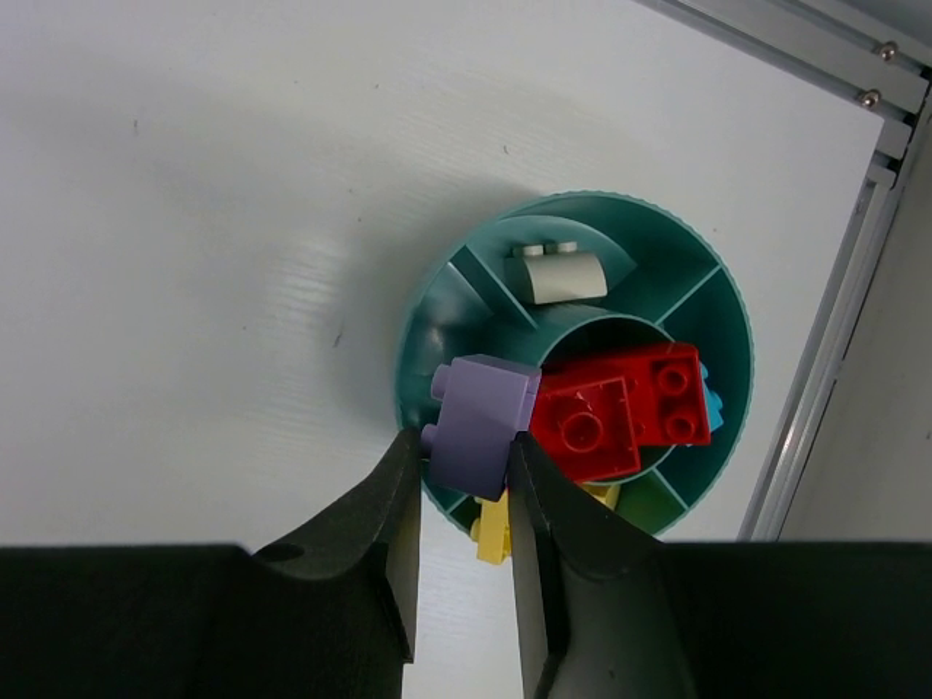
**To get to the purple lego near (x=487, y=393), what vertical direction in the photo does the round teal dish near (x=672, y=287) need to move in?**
Down.

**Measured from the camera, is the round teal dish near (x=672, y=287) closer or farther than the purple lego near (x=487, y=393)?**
Farther.

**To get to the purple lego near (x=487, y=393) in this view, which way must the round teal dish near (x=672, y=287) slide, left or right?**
Left.

